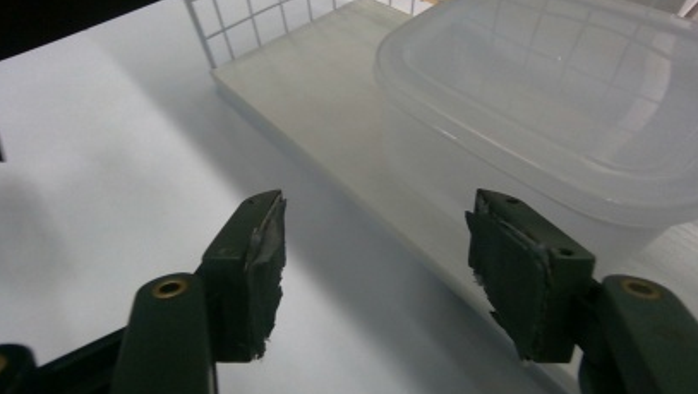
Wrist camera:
Q: For this image, determine the depth of the surface at (4, 237). I need it in cm. A rough figure will do.
A: 21
Q: What is the depth value of the surface at (355, 103)? I need it in cm. A rough figure will do.
A: 23
Q: Tell me which of the surface at (397, 153) and the surface at (50, 45) is more distant from the lens.
A: surface at (50, 45)
Q: Depth of the surface at (216, 88) from the viewer? I need it in cm. A rough figure will do.
A: 28
